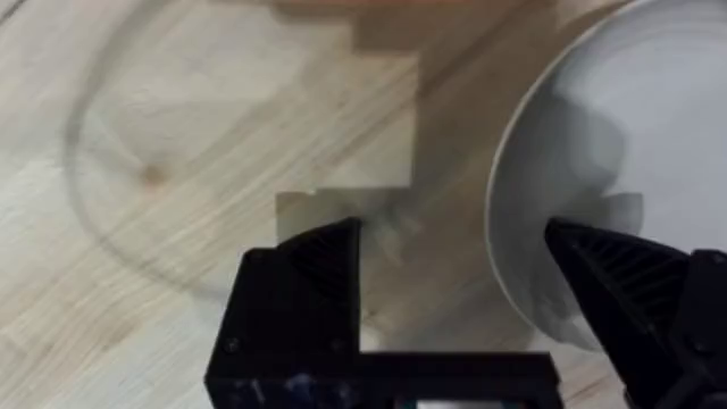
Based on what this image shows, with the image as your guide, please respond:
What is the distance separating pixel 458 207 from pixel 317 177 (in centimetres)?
7.1

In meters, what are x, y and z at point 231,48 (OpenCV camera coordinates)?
(-0.057, -0.070, 0.182)

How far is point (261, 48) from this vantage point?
0.182 m

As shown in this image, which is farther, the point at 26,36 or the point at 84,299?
the point at 84,299

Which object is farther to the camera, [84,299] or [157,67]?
[84,299]

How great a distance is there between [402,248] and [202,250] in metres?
0.100

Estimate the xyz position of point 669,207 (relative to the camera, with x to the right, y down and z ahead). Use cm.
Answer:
(14.8, -0.1, 19.8)

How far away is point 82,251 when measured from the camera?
204mm

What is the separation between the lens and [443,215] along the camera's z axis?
0.674 feet

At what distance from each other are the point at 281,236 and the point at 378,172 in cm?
5.8

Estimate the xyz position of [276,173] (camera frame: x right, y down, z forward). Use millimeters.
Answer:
(-40, -17, 197)

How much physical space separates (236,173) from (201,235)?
0.037m

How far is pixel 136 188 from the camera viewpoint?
0.197 m

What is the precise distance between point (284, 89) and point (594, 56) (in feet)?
0.463

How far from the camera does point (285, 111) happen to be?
0.190 metres

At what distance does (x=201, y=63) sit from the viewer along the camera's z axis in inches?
7.21

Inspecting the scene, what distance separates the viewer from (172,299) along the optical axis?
0.698ft

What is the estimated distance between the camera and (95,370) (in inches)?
8.75

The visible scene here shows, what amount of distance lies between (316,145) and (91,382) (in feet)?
0.585

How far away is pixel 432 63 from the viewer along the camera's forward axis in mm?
186

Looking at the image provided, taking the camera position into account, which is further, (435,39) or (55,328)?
(55,328)
